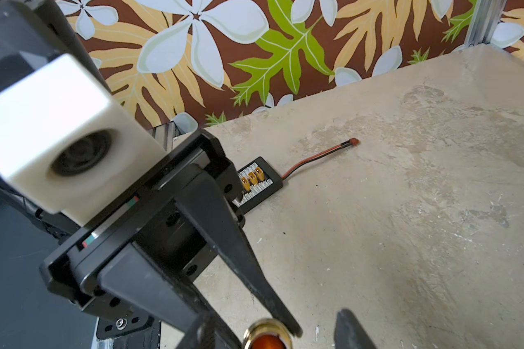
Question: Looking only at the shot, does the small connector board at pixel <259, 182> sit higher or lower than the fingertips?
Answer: In the shot, the small connector board at pixel <259, 182> appears higher than the fingertips.

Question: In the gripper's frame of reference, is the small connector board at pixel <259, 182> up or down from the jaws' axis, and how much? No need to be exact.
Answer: Move 5 inches down.

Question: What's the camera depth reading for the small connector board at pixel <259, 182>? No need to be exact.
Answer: About 18 inches.

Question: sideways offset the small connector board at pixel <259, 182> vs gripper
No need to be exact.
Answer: 1 inch left.

